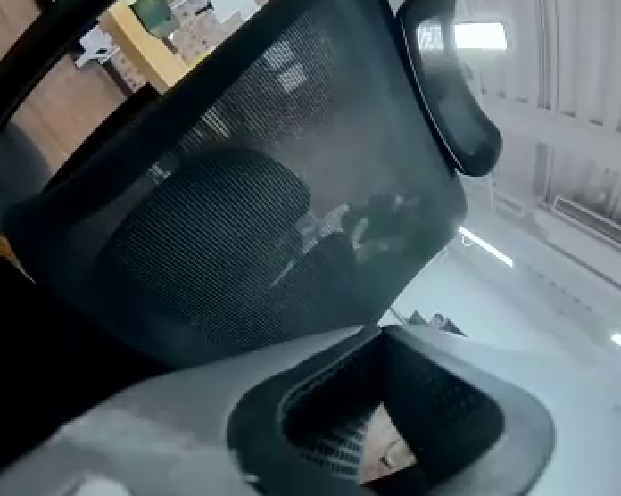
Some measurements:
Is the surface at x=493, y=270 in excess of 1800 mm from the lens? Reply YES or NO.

YES.

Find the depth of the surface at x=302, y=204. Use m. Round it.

The surface at x=302, y=204 sits about 0.31 m away.

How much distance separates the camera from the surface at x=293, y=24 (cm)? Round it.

22 cm.

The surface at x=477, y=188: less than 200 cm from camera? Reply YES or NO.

NO.

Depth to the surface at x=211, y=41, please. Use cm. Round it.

I'd say 179 cm.

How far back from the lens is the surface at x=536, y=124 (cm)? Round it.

It's 148 cm away.

